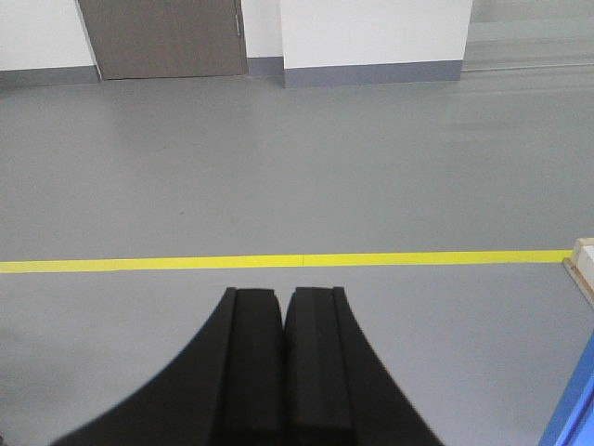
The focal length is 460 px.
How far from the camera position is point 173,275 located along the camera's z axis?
4.662 ft

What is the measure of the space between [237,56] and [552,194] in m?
1.901

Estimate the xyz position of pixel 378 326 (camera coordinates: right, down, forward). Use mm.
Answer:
(241, 327, 1203)

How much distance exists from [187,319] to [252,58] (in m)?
1.925

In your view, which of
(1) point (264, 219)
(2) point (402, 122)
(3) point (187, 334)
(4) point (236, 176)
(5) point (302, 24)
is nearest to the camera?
(3) point (187, 334)

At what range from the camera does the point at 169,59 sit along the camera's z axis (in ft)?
9.344

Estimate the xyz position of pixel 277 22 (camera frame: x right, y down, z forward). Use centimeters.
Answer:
(-5.2, -102.8, 265.4)

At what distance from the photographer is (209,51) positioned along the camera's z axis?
2.796 m

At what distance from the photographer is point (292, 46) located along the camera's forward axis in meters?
2.493

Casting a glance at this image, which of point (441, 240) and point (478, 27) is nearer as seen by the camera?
point (441, 240)

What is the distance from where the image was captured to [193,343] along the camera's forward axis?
4.48 inches

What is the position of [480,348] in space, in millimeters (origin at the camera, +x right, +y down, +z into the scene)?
(473, 360, 1126)

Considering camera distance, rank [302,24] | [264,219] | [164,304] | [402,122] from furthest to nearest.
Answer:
[302,24] > [402,122] > [264,219] > [164,304]

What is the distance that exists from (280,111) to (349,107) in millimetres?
353

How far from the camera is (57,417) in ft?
3.469

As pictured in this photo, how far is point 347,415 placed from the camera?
0.089 metres

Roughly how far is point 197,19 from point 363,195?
164.4 centimetres

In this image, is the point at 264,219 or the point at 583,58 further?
the point at 583,58

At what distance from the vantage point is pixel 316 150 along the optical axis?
6.574 feet

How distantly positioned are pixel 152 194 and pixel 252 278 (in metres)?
0.662

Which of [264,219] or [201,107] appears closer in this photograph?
[264,219]

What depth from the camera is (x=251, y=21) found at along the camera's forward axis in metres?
2.665

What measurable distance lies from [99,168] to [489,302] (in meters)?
1.622
